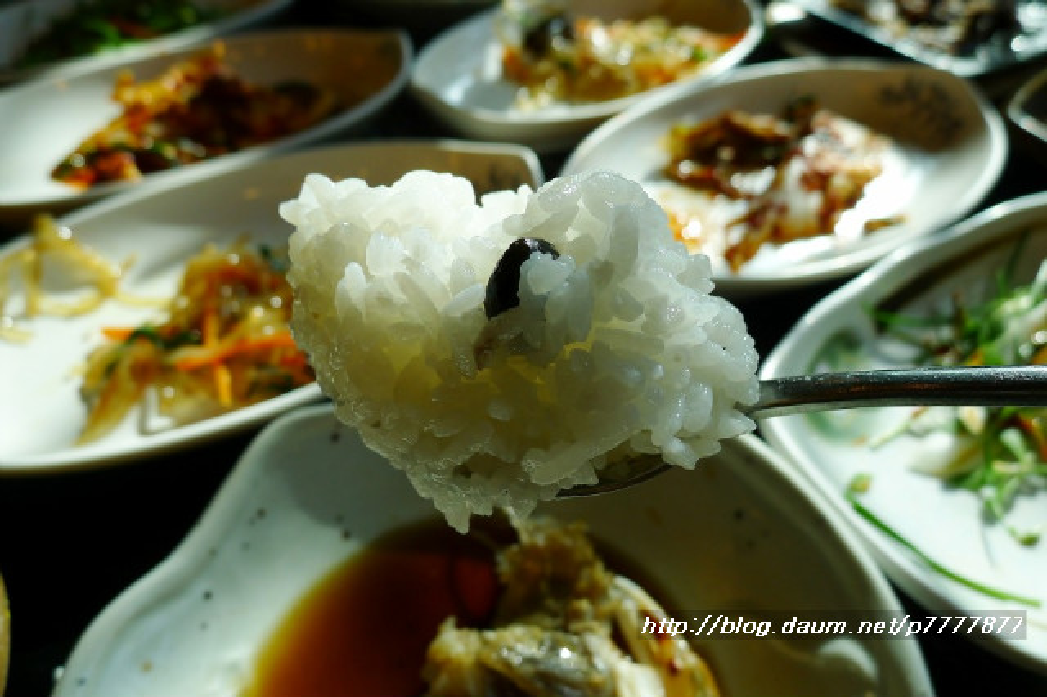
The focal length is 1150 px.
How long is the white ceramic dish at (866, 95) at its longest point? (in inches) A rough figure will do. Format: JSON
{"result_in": 5}
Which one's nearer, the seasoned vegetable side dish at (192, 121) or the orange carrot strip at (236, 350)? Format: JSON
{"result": "orange carrot strip"}
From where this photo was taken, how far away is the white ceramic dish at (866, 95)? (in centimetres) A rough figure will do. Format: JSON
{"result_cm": 37}
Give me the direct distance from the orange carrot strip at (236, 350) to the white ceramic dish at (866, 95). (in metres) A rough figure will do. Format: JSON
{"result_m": 0.21}
